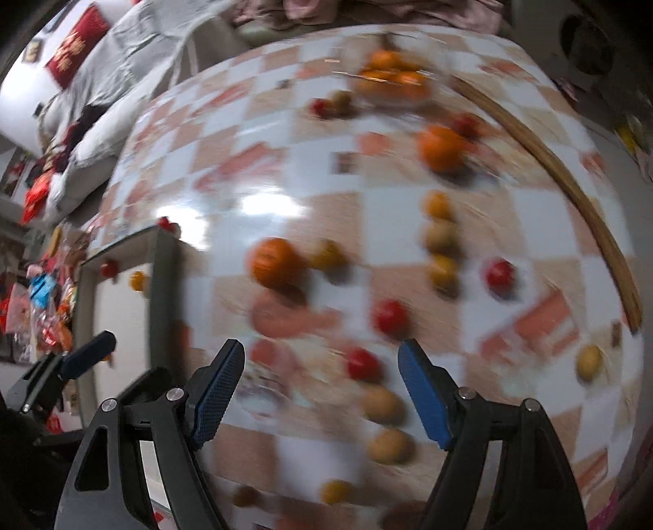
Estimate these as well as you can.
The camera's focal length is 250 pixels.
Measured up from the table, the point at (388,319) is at 0.7 in.
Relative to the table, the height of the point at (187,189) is 0.0 in.
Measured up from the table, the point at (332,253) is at 0.7 in.
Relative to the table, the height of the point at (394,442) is 0.8 in.
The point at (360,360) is 0.8 in above the table.
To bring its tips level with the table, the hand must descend 1.6 in.
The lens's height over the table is 6.7 in.
